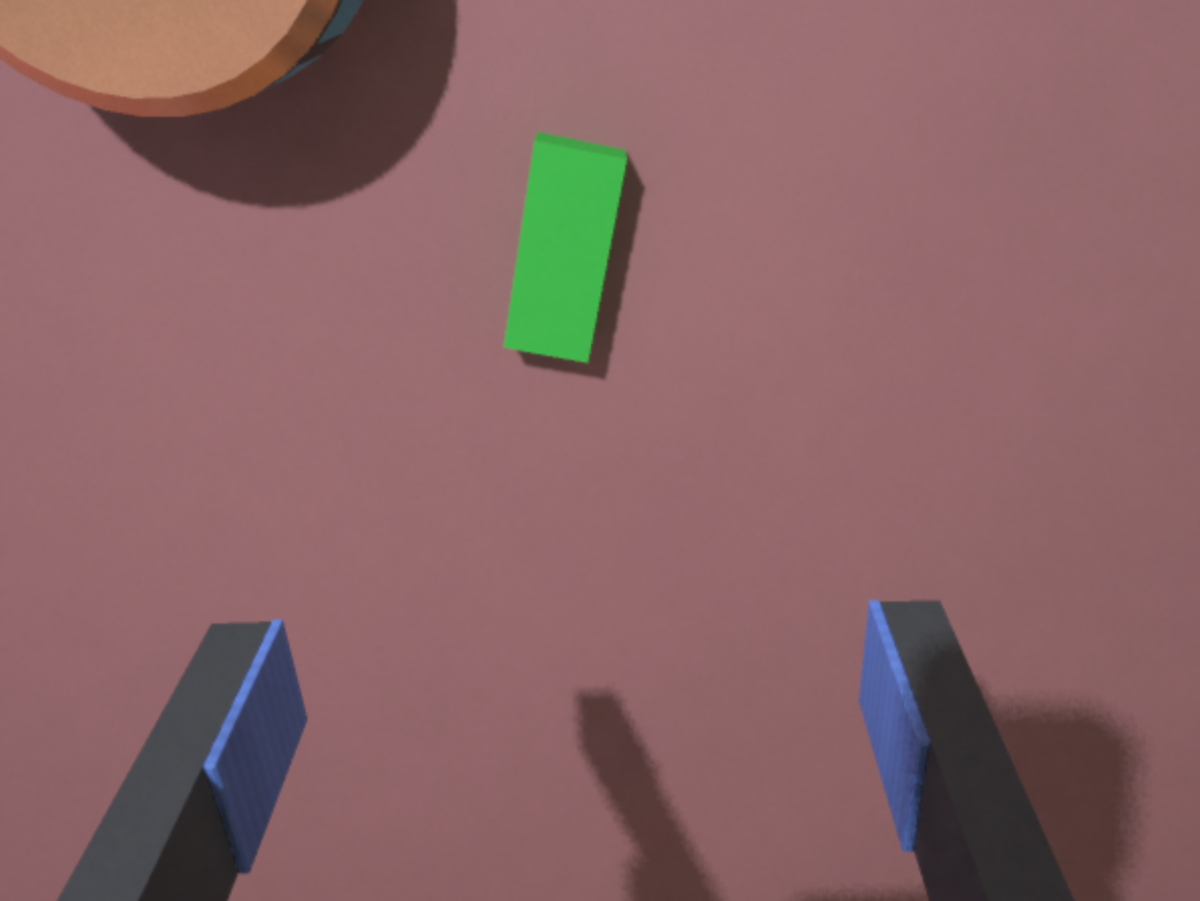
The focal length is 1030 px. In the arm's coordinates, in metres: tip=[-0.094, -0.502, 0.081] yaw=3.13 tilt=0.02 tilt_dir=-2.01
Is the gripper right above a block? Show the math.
Block: pixel (563, 246)
Spot straight below the gripper: (593, 363)
Error right in the image ≈ -0.005 m
Error up in the image ≈ 0.033 m
Image right, in the arm's axes = (cos(yaw), sin(yaw)) = (cos(3.13), sin(3.13)) = (-1.000, 0.012)
Image up, in the arm's axes = (-sin(yaw), cos(yaw)) = (-0.012, -1.000)
Move = error right × image right + error up × image up = -0.005 × (-1.000, 0.012) + 0.033 × (-0.012, -1.000) = (0.005, -0.033) m
Target = tip + move = (-0.094, -0.502) + (0.005, -0.033) = (-0.089, -0.535) m
Distance to move = √(0.005² + (-0.033)²) = 0.033 m
Lined up (within 0.02 m)? 0.033 ≥ 0.02, so no
